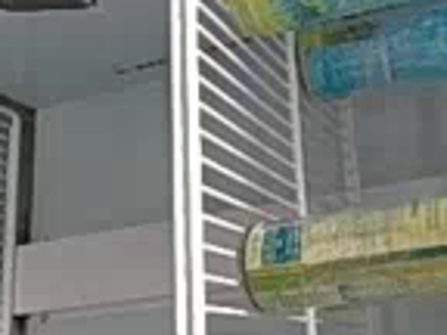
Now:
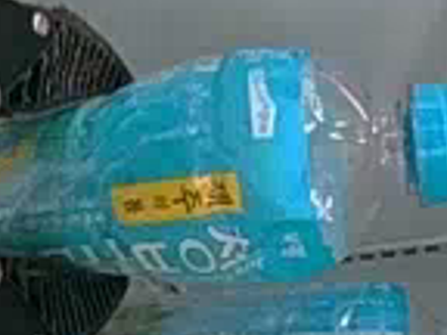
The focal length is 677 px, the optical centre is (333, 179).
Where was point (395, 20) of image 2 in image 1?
out of view
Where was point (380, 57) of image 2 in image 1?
out of view
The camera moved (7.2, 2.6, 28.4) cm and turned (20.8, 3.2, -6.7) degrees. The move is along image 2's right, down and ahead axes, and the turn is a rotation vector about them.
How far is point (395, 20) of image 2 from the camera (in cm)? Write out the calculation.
Match in image 1: out of view, so can't triangulate
Depth by eye ≈ 28.8 cm
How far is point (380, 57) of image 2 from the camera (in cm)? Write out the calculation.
Match in image 1: out of view, so can't triangulate
Depth by eye ≈ 30.5 cm
